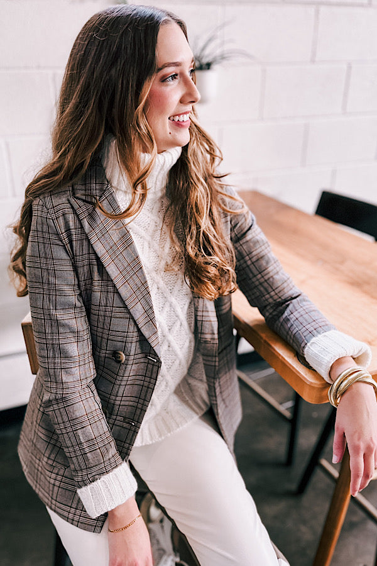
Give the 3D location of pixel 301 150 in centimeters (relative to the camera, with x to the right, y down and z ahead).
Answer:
(50, -58, 198)

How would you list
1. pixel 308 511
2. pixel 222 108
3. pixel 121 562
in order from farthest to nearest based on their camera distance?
pixel 222 108 → pixel 308 511 → pixel 121 562

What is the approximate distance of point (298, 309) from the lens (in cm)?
89

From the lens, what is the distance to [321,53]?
1814 mm

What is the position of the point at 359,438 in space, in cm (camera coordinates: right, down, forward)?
(28, 26, 74)

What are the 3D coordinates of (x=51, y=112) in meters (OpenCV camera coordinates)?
(-0.45, -0.56, 1.46)

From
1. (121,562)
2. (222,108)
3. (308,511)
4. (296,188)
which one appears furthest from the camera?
(296,188)

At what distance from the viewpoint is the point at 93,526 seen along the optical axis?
792mm

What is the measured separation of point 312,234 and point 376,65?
1025mm

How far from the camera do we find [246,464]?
163 centimetres

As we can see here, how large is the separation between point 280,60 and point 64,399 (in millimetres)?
1567

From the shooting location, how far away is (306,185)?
6.74 feet

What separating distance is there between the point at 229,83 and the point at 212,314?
3.79ft

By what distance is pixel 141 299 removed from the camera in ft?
2.62

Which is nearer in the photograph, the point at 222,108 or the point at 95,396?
the point at 95,396

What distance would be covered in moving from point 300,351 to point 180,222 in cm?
34

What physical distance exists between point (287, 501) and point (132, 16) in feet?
4.76

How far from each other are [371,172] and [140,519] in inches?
77.2

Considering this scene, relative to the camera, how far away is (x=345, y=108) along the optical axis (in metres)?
1.99

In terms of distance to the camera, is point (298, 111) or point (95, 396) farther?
point (298, 111)

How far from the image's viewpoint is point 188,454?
2.96ft

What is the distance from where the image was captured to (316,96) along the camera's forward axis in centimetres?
189

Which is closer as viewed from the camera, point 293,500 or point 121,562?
point 121,562
